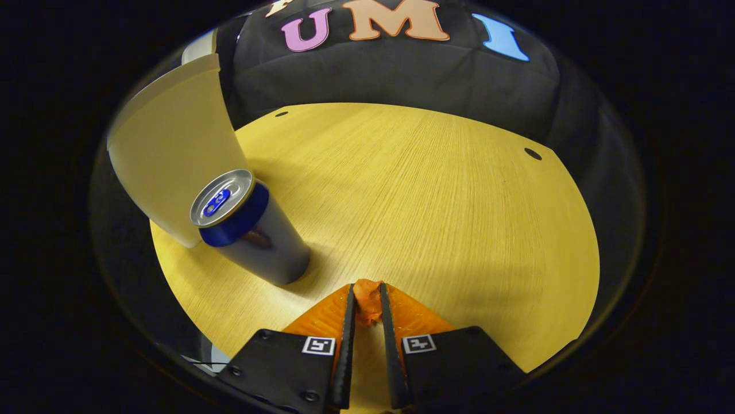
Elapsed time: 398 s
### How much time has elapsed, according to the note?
The elapsed time is 398 s.

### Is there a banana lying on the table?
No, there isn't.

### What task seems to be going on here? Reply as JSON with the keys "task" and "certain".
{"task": "possibly reaching for or handling a drink can on a table", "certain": false}

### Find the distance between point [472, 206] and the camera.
Approx. 20cm.

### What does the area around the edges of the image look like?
Black, outside a round fisheye view

